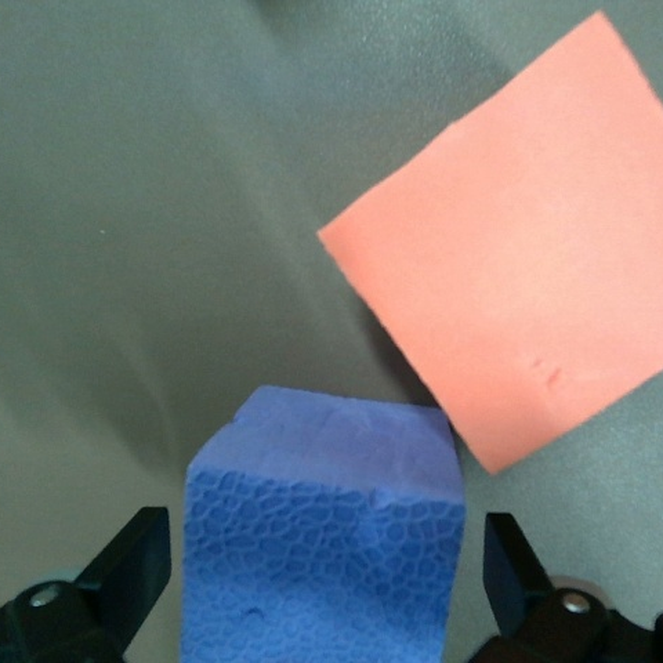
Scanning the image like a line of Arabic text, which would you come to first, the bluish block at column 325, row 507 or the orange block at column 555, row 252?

the orange block

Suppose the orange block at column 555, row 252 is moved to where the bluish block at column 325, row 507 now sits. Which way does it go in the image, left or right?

left

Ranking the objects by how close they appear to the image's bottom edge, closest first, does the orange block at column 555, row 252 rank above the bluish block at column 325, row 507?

no

